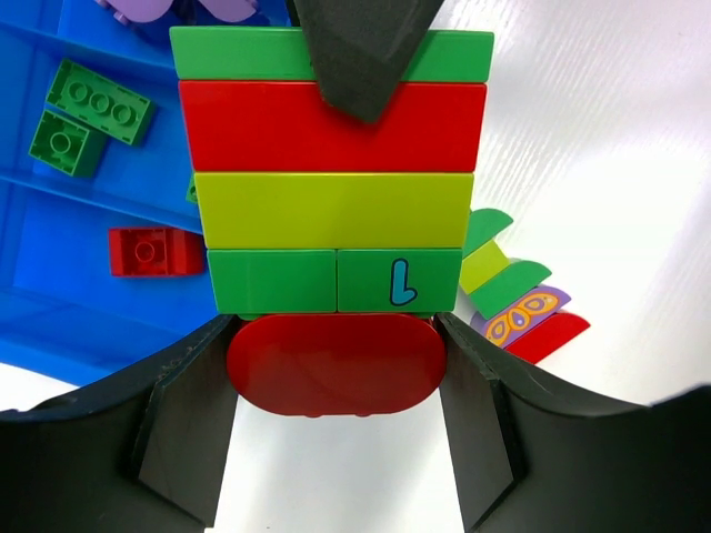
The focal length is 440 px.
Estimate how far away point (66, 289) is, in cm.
30.4
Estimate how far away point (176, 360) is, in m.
0.099
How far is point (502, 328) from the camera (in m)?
0.258
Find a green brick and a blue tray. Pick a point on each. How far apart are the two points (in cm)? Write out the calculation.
Green brick: at (82, 93), depth ~ 27.9 cm
Blue tray: at (78, 322), depth ~ 27.3 cm
Gap in the image plane ~ 14.7 cm
Depth gap = 27.9 - 27.3 = 0.6 cm
Distance = sqrt(gap in the image plane**2 + depth gap**2) = sqrt(14.7**2 + 0.6**2) = 14.7 cm
